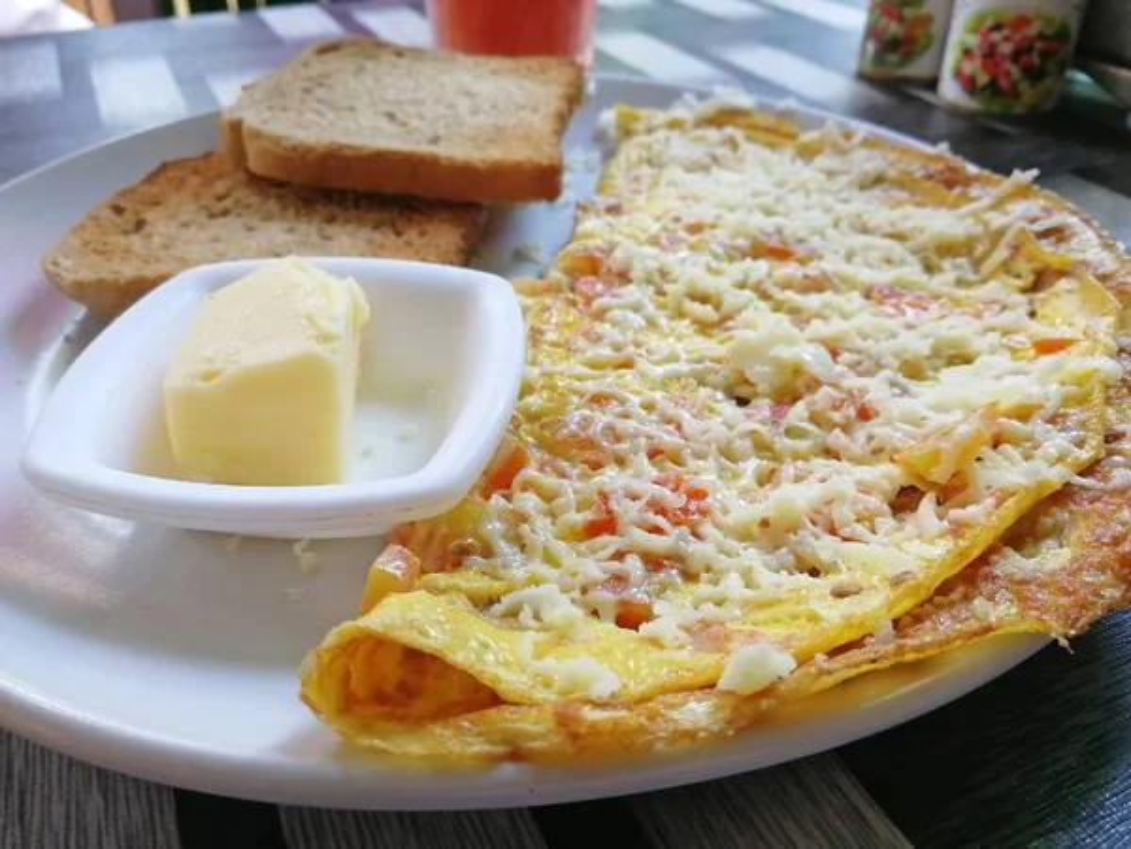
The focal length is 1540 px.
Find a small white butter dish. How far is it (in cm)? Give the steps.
Location: (396, 406)
Edges: (27, 451), (521, 372)
Apparent span = √((521 - 27)² + (451 - 372)²) = 500 px
Real span ≈ 8.2 cm
Distance = focal length × real span / apparent span = 1540 × 8.2 / 500 = 25.3 cm
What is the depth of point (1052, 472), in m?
0.23
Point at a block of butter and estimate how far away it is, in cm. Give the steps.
Location: (268, 380)
Edges: (221, 482), (319, 270)
Apparent span = √((319 - 221)² + (482 - 270)²) = 234 px
Real span ≈ 3.7 cm
Distance = focal length × real span / apparent span = 1540 × 3.7 / 234 = 24.4 cm
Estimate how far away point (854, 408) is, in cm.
25.4
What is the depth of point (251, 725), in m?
0.20
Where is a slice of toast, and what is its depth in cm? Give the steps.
Location: (240, 229)
Edges: (44, 255), (481, 214)
Apparent span = √((481 - 44)² + (255 - 214)²) = 439 px
Real span ≈ 9.4 cm
Distance = focal length × real span / apparent span = 1540 × 9.4 / 439 = 33.0 cm
